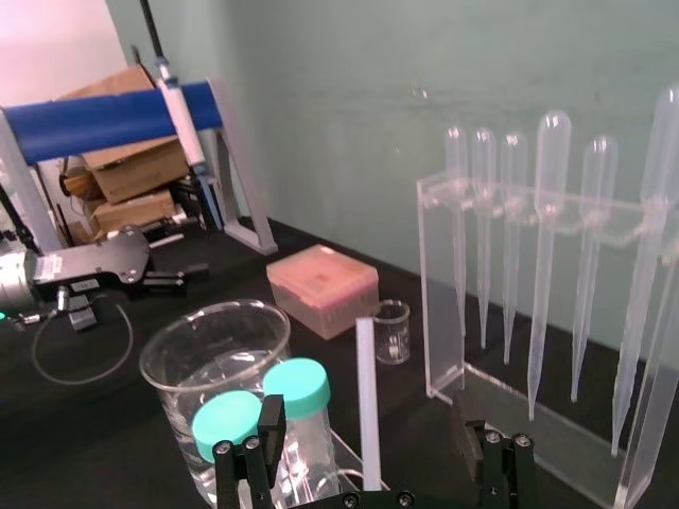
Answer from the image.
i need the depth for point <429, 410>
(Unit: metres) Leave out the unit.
0.344
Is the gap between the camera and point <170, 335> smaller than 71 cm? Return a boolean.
true
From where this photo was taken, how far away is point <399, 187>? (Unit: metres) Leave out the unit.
0.923
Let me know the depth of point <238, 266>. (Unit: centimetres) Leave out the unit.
65.2
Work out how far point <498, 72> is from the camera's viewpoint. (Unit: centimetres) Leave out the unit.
64.5
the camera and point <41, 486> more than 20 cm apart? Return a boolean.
true
